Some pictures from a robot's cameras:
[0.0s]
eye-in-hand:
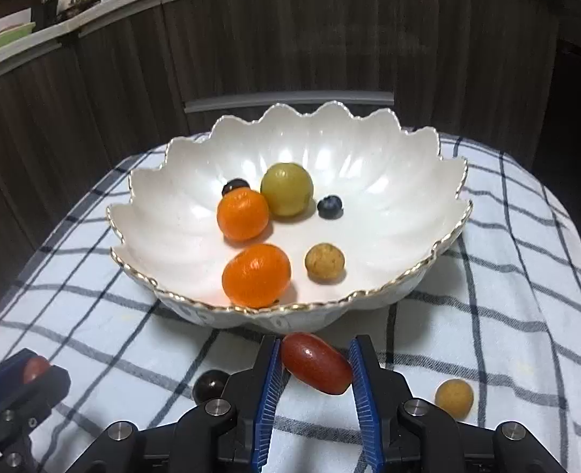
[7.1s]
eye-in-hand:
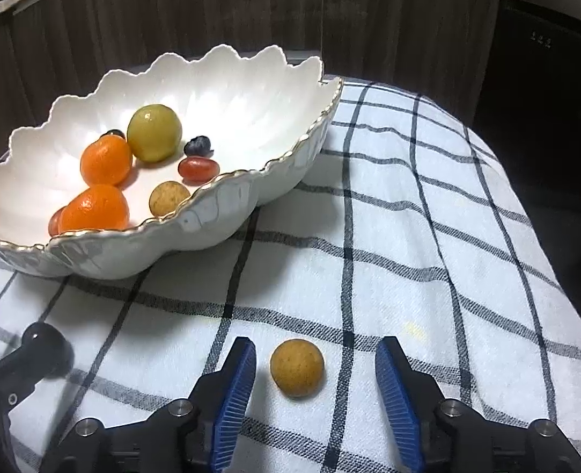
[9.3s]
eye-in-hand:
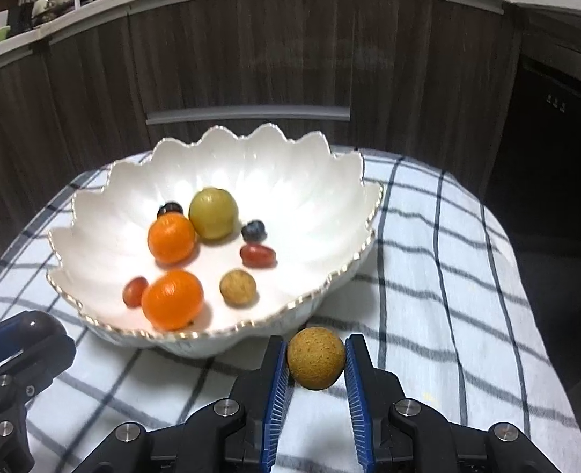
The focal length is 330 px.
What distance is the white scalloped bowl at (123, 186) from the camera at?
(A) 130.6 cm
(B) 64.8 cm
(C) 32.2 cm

(C)

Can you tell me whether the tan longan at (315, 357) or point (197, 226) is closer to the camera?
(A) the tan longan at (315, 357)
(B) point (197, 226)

(A)

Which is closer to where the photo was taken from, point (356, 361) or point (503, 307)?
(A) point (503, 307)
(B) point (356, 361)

(B)

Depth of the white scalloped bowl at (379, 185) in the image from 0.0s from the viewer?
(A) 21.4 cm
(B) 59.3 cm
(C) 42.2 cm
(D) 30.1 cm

(D)

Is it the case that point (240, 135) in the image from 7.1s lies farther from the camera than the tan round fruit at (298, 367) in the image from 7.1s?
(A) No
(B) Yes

(B)

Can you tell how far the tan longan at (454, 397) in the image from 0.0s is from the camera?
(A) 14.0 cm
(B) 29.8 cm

(A)

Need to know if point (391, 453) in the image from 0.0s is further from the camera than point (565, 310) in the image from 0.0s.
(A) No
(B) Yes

(A)

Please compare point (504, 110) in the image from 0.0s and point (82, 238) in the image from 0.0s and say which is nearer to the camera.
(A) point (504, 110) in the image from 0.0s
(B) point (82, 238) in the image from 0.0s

(B)

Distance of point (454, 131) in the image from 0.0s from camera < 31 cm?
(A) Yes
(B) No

(B)

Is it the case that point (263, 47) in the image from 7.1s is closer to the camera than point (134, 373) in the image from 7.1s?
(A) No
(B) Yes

(A)

